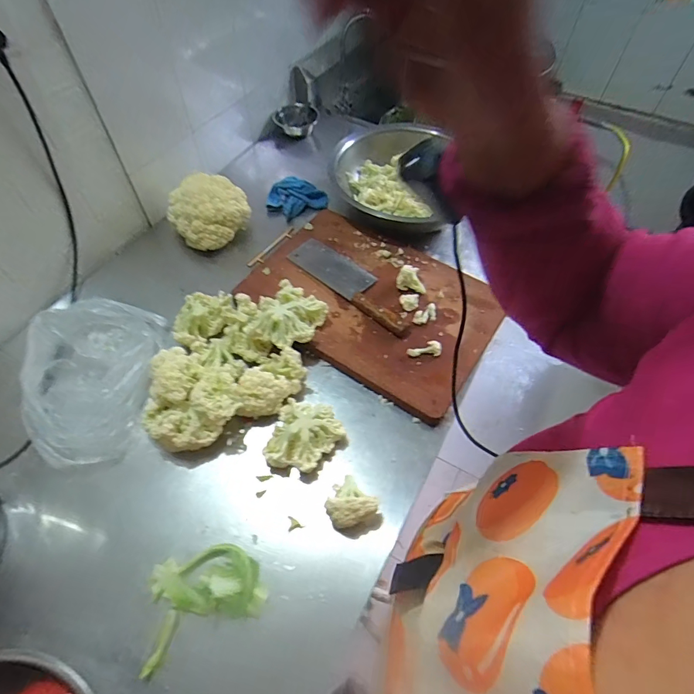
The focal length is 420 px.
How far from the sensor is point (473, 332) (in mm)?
794

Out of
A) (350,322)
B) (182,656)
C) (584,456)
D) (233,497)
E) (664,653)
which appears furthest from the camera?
(350,322)

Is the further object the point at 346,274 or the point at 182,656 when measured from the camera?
the point at 346,274

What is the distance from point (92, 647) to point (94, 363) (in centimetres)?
42.9

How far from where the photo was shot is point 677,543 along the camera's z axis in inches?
7.96

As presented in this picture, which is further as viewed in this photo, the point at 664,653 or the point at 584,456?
the point at 584,456

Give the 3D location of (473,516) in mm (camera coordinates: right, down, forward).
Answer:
(96, 128, 316)

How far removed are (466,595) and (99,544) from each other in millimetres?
565

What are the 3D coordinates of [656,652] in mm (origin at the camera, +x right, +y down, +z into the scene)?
(135, 133, 183)

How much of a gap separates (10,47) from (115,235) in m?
0.36

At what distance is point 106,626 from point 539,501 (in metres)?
0.58

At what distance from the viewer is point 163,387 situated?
646 millimetres

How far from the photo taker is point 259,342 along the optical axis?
0.77 metres

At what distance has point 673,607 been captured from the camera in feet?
0.62

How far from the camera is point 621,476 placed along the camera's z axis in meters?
0.24

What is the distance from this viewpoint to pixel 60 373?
711mm

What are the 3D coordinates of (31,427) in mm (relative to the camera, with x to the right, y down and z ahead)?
(-480, 122, 637)

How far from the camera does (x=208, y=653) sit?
537 mm

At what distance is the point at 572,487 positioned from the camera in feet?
0.87

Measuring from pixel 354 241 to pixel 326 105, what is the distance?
650 millimetres

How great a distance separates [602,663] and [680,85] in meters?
2.19

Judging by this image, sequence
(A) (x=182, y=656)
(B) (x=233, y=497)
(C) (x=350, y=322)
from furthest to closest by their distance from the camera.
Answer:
(C) (x=350, y=322), (B) (x=233, y=497), (A) (x=182, y=656)
